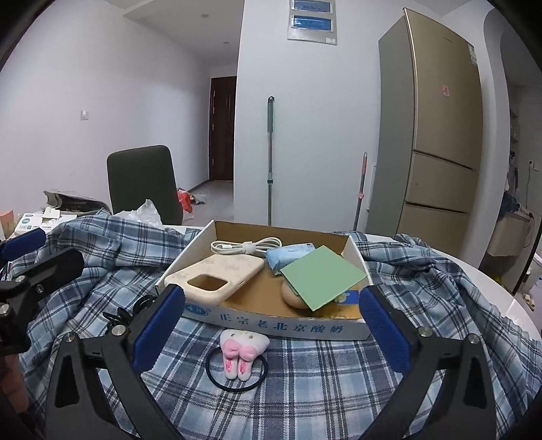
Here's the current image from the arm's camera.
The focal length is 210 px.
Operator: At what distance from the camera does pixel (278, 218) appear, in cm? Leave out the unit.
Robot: 143.9
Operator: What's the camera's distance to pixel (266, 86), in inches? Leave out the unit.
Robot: 43.7
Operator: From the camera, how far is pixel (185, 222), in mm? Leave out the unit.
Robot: 2282
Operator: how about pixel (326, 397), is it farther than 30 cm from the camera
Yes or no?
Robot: No
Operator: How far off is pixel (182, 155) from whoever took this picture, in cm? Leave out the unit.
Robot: 288.1
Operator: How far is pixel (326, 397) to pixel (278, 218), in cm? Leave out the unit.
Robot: 132.3
